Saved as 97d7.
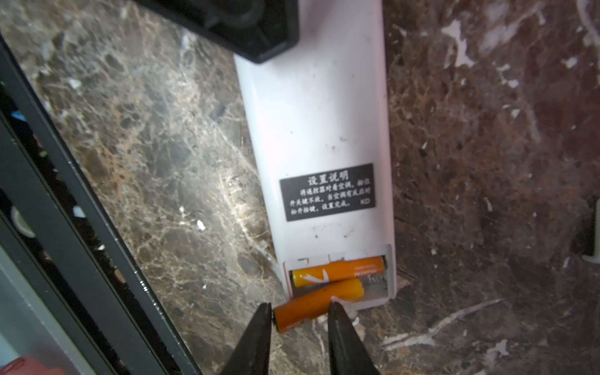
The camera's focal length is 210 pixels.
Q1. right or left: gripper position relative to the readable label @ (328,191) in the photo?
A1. left

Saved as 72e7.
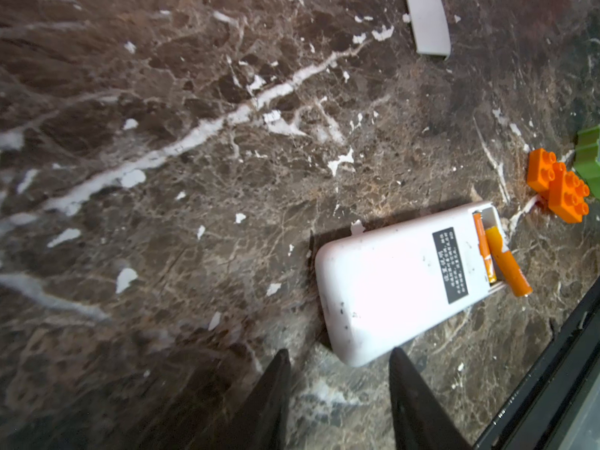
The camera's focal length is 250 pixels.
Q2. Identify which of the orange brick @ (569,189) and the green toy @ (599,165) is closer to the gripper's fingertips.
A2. orange brick

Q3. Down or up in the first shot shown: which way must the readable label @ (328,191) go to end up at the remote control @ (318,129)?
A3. up

